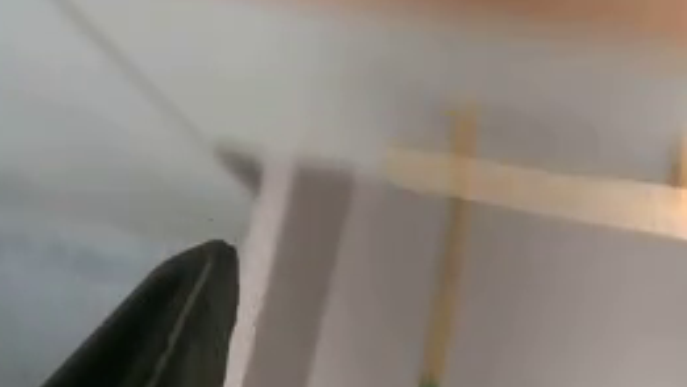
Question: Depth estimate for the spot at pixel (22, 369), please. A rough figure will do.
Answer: Somewhere near 105 centimeters.

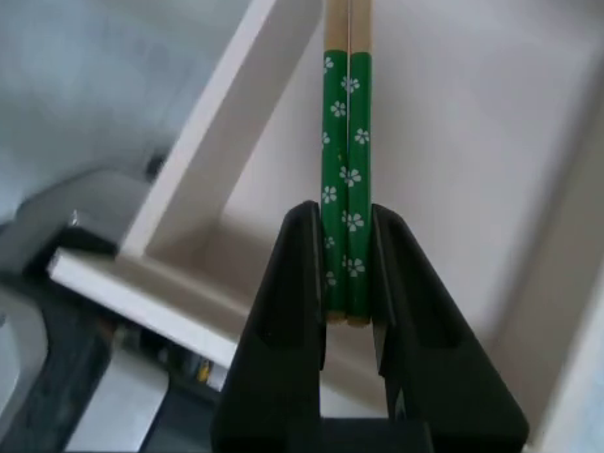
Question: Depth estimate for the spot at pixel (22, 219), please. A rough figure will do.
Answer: Somewhere near 63 centimeters.

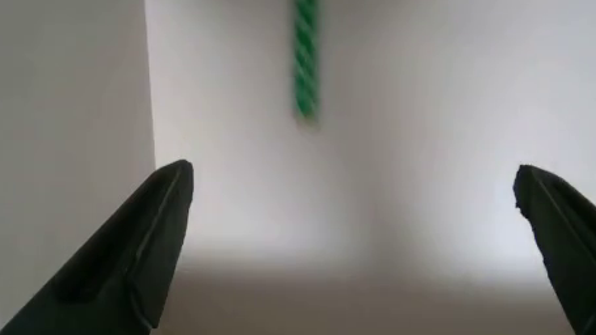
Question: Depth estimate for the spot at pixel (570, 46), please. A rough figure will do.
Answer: Somewhere near 24 centimeters.

